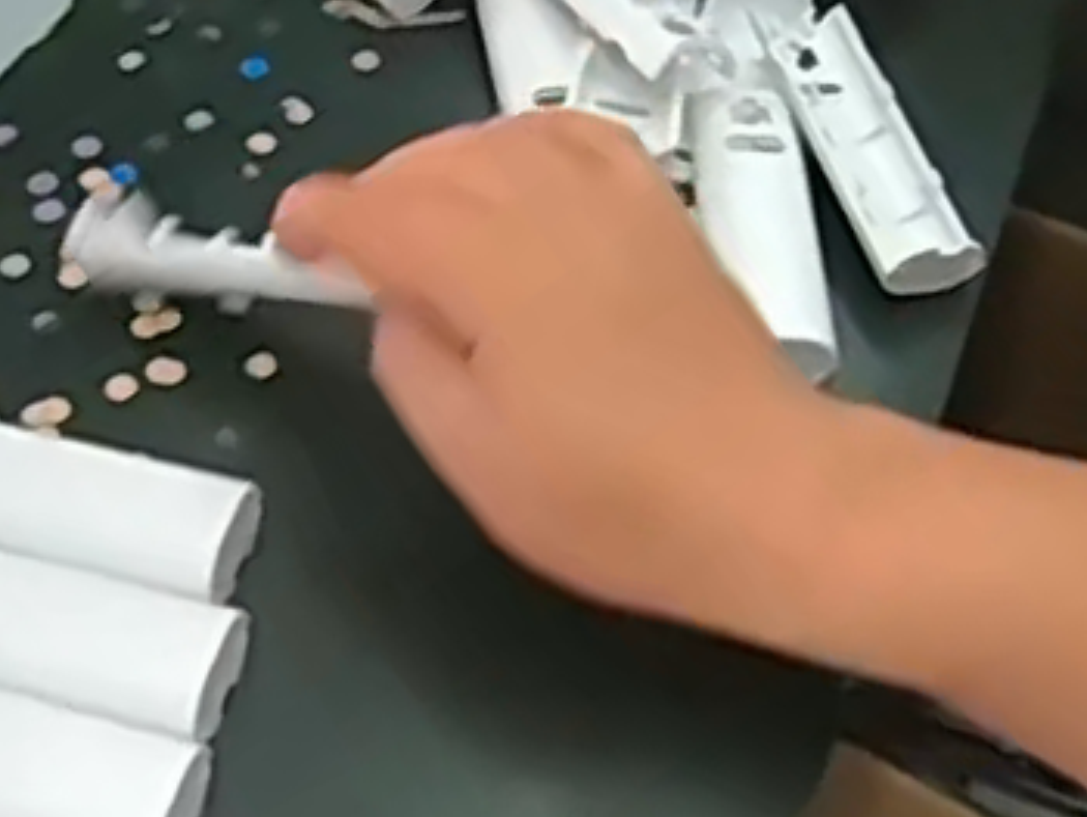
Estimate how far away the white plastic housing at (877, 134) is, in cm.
52.1
